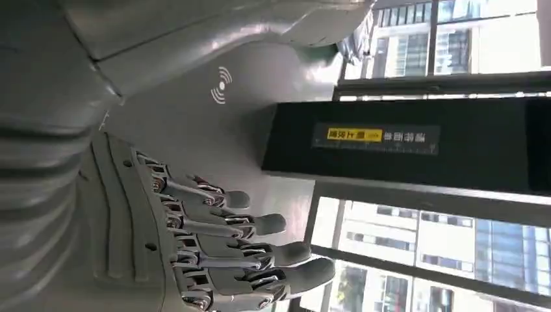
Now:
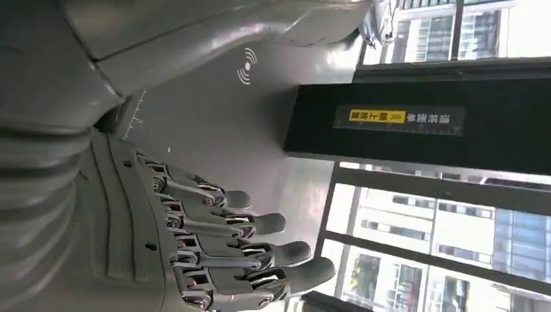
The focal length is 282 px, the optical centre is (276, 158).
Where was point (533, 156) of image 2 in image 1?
[504, 175]
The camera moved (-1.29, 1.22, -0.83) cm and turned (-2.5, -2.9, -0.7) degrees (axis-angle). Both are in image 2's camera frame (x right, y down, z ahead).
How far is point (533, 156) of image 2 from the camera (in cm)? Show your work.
In image 1: (504, 175)
Lens distortion: small
Without the rotation = (504, 175) rotated by (2.5, 2.9, 0.7) degrees = (528, 166)
Parallax in y = 166 - 156 = 10 px
Pixels from centre = 166 - 158 = 8 px
Depth = (focal length × move down - pixels from centre × move ahead) / parallax = (282 × 1.22 - 8 × (-0.83)) / 10 = (344.04 - (-6.64)) / 10 = 350.68 / 10 = 35.1 cm
